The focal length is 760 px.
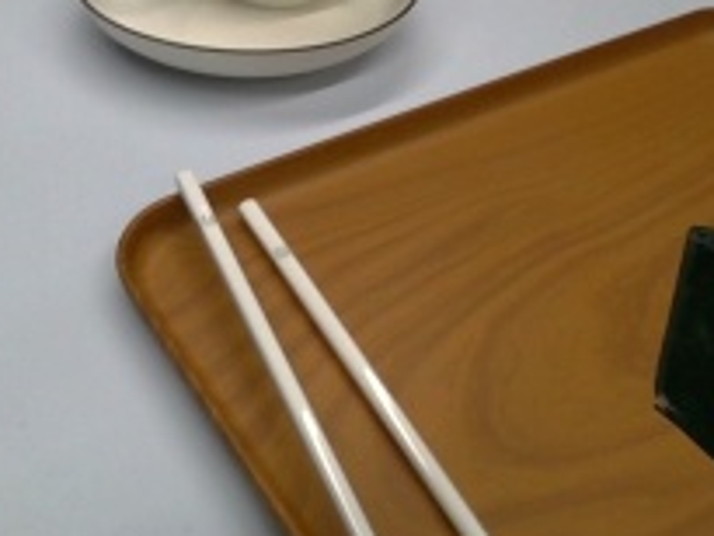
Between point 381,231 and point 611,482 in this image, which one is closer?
point 611,482

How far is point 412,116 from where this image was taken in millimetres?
332

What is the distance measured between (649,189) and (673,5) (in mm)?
192

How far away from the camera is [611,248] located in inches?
11.85

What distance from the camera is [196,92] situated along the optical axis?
1.152 ft

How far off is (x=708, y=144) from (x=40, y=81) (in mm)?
308

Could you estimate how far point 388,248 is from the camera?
11.23 inches

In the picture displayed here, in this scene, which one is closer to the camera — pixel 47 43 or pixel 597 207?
pixel 597 207

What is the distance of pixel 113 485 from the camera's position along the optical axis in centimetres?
20.6

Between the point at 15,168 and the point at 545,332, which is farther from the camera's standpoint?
the point at 15,168

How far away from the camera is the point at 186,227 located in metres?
0.279

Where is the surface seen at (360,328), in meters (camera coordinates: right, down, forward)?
(0.000, 0.020, 0.257)

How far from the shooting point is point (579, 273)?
0.950ft

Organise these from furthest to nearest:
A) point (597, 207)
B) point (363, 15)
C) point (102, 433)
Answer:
point (363, 15) → point (597, 207) → point (102, 433)

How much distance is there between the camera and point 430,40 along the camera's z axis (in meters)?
0.408

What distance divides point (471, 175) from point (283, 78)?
108 millimetres

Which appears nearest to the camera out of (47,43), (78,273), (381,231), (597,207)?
(78,273)

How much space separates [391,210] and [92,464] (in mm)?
150

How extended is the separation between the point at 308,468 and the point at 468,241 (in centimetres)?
11.5

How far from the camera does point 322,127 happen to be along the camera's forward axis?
341 millimetres

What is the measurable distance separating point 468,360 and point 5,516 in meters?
0.148

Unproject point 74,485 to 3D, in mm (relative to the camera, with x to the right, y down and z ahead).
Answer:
(-79, 61, 204)

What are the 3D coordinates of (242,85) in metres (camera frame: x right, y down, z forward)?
(-0.056, -0.088, 0.358)
